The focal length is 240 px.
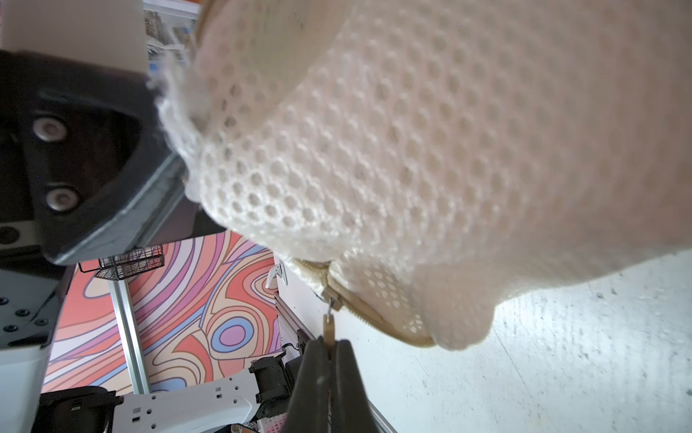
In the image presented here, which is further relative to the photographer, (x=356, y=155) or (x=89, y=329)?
(x=89, y=329)

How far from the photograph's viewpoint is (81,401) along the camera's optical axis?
0.970 feet

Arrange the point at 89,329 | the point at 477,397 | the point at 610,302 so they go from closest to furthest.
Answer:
the point at 610,302 → the point at 477,397 → the point at 89,329

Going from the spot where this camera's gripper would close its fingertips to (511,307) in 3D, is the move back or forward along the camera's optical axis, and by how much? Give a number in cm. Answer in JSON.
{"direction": "forward", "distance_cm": 7.8}

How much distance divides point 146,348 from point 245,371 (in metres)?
0.375

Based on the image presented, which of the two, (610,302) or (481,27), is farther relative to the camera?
(610,302)

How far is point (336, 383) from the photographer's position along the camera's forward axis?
0.071 m

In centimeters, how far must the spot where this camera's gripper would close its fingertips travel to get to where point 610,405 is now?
16.7

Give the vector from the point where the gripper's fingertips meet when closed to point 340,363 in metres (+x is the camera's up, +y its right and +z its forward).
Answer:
(0.006, 0.001, -0.017)

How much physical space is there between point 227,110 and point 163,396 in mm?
454

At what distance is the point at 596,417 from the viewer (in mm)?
142

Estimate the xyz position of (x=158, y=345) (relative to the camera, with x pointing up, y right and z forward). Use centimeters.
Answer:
(-31.7, -46.5, 63.7)

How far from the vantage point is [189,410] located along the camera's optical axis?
35.5 cm

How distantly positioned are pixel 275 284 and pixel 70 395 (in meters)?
0.489

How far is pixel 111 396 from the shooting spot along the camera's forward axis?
315mm

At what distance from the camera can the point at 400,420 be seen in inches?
12.03

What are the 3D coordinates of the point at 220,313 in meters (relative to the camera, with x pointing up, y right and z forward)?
(-0.262, -0.332, 0.704)

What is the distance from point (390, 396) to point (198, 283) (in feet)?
1.897

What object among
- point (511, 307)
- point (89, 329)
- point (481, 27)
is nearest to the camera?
point (481, 27)

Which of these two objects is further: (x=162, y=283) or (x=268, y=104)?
(x=162, y=283)

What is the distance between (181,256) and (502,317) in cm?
71.4

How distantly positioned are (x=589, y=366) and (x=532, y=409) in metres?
0.055

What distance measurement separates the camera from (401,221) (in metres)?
0.057

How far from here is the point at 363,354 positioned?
0.361 meters

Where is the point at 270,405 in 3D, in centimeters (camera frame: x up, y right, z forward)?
(-31.7, -11.5, 43.4)

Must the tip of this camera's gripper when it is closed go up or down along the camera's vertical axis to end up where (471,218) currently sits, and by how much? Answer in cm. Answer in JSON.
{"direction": "up", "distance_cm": 5.0}

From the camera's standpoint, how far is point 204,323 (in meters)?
0.686
